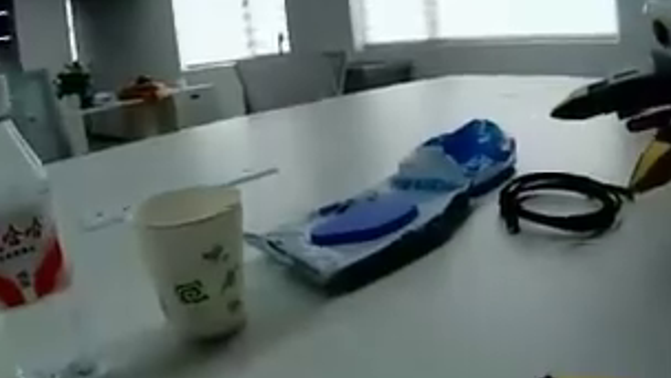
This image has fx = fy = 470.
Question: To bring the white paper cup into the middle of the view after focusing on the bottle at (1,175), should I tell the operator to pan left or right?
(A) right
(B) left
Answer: (A) right

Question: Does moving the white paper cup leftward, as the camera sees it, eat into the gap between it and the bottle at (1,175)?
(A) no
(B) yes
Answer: (B) yes

